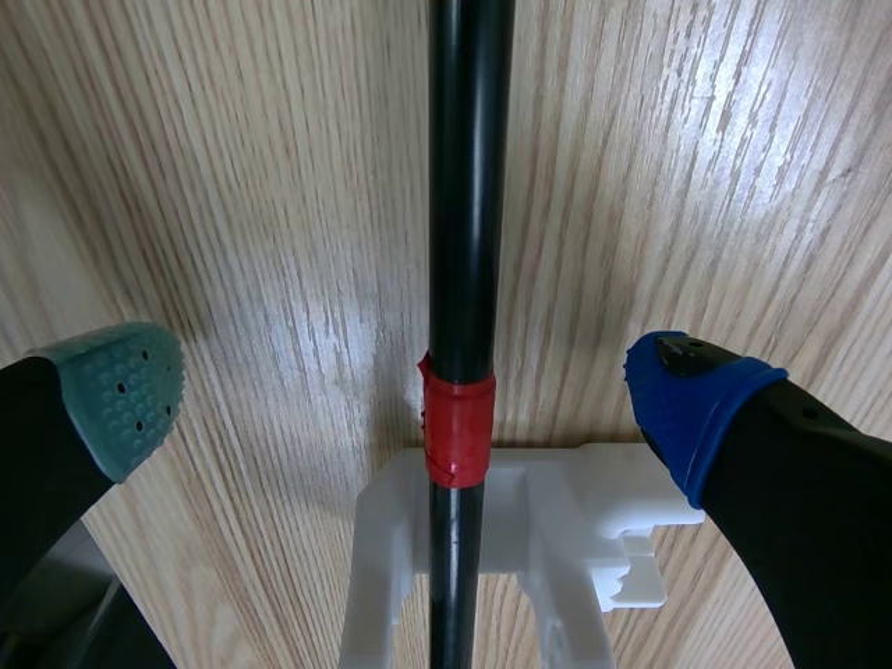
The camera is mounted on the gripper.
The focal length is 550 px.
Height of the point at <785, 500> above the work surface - 5.6 cm
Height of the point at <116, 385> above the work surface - 3.3 cm
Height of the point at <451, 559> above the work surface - 3.4 cm
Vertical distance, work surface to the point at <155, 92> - 0.0 cm
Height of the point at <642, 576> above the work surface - 2.0 cm
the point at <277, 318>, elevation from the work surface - 0.0 cm
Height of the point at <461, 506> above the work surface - 3.2 cm
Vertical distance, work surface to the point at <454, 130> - 2.4 cm
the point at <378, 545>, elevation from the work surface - 2.7 cm
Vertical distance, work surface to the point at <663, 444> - 3.4 cm
